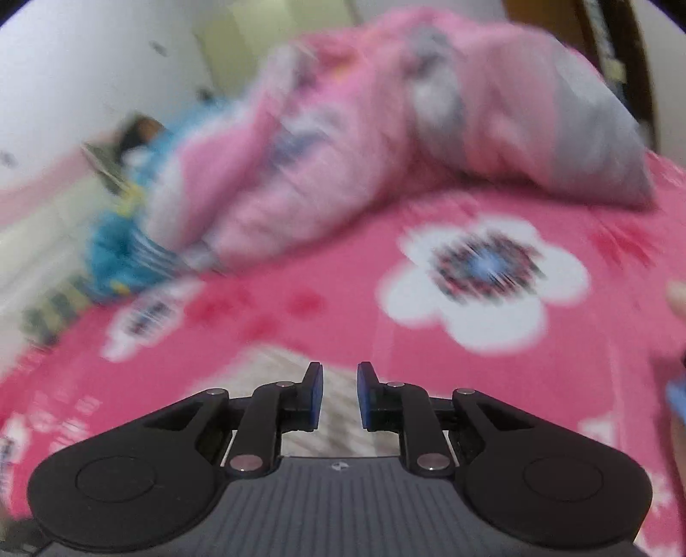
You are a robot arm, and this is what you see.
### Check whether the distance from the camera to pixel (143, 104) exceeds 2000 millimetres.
no

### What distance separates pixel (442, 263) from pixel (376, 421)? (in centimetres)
Straight line: 29.5 centimetres.

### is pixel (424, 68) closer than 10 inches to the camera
no

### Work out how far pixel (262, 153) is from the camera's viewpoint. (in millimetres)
Pixel (262, 153) sits about 567 millimetres away.

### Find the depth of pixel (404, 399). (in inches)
Around 3.4 inches.

